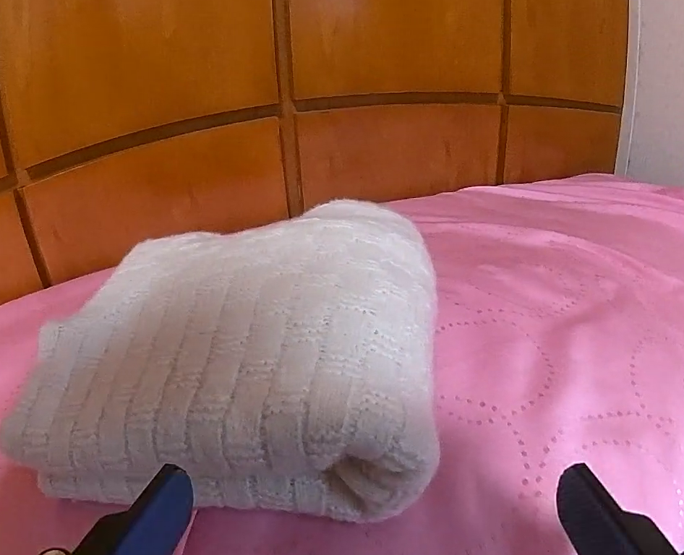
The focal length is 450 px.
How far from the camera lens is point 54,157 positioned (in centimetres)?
46.3

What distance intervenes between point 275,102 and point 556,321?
1.435 feet

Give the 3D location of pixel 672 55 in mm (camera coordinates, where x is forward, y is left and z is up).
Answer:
(638, -656, 496)

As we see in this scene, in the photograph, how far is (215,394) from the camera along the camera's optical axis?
0.174 m

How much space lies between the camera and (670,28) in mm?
614

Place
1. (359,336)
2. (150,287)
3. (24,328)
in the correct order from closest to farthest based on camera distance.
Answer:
1. (359,336)
2. (150,287)
3. (24,328)

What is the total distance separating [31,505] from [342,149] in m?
0.564

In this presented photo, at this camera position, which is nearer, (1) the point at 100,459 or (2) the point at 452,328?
(1) the point at 100,459

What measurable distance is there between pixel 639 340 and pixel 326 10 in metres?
0.530

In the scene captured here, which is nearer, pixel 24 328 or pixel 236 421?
pixel 236 421

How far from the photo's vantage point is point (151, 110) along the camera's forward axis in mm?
494

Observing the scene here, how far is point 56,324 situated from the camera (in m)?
0.217

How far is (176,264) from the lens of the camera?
28.3 centimetres

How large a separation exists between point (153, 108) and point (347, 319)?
444mm

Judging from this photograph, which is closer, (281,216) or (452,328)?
(452,328)

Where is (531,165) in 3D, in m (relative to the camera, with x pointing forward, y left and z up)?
(0.771, -0.354, 0.222)

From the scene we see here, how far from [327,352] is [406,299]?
0.060m

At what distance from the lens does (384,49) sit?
1.880 feet

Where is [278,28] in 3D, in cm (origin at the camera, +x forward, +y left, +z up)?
(50.7, 8.4, 32.6)

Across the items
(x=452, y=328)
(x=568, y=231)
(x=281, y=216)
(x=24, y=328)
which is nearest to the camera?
(x=452, y=328)

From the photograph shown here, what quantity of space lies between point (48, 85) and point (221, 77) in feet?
0.732

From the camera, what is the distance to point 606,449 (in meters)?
0.197

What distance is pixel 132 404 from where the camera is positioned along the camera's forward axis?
0.572 feet
